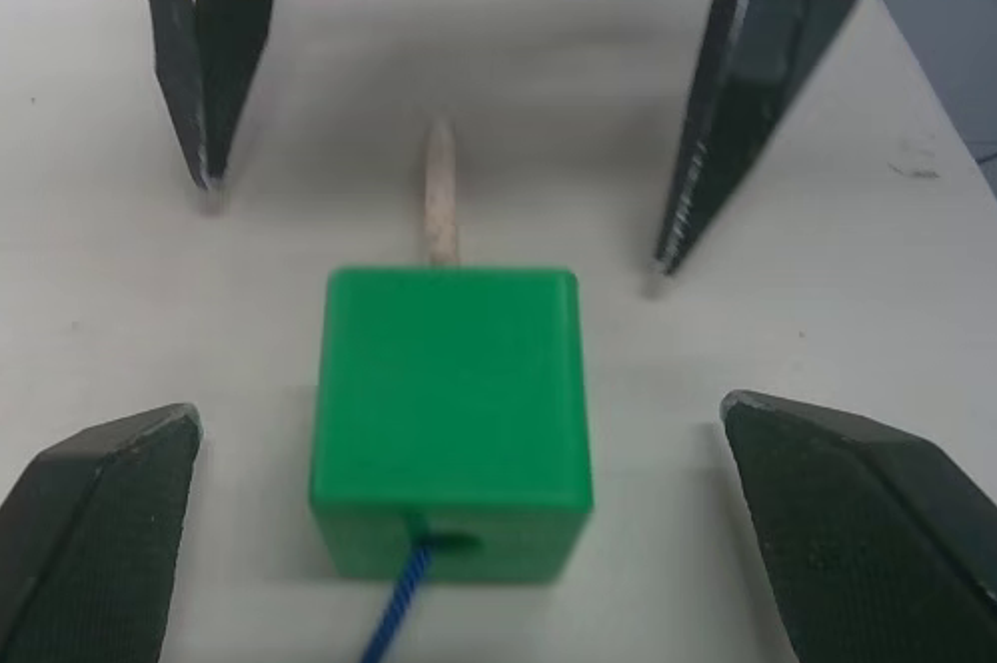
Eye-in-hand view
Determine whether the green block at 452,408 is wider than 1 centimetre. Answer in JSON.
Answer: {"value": true}
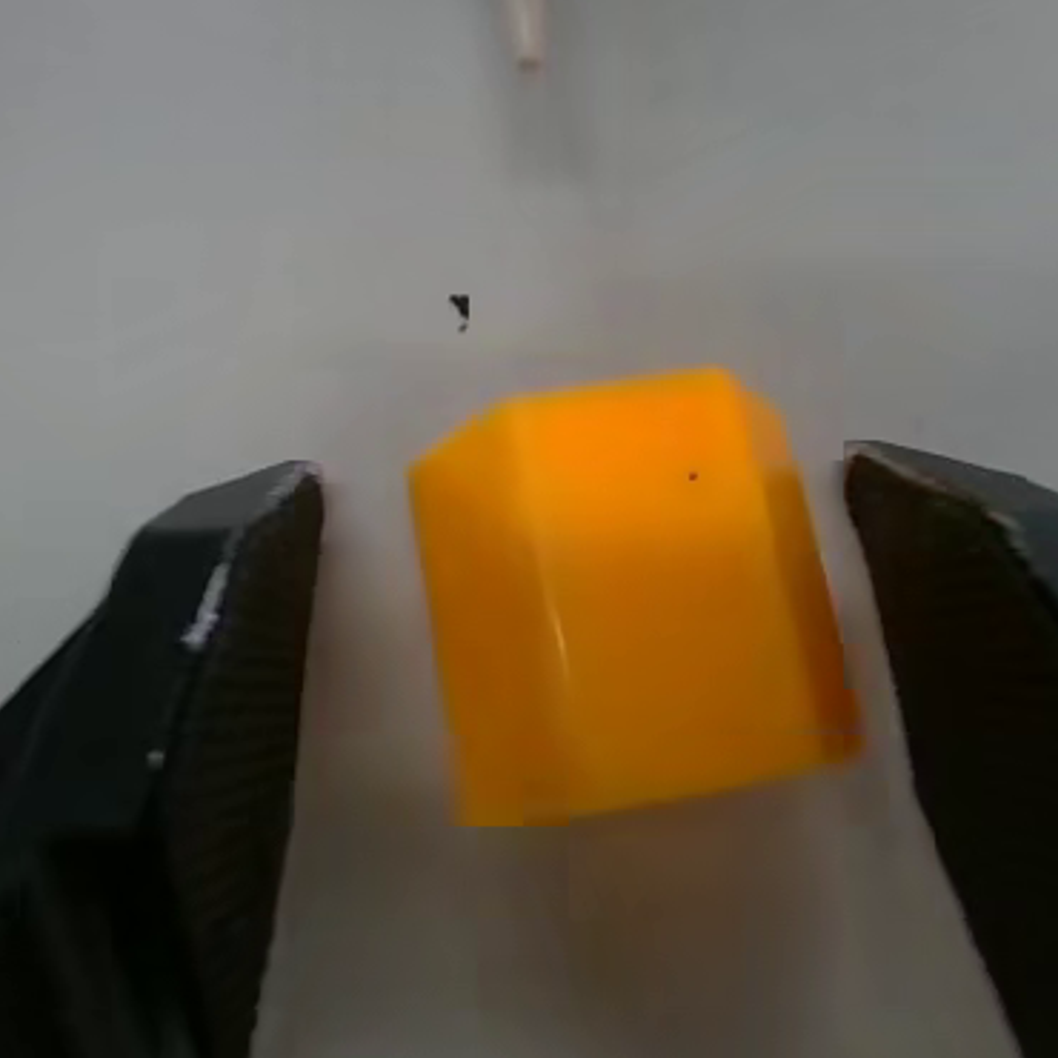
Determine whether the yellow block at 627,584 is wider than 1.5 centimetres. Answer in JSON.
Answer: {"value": true}
